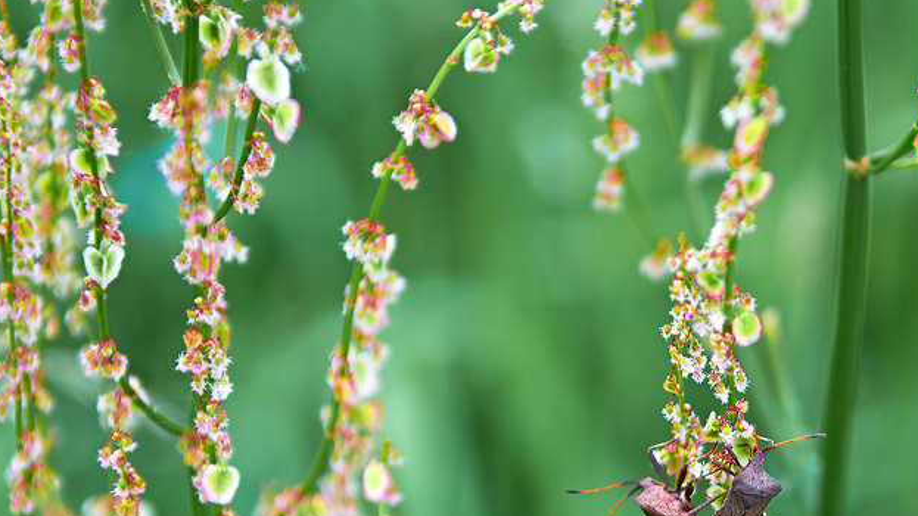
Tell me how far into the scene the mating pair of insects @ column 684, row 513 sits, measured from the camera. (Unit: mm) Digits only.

254

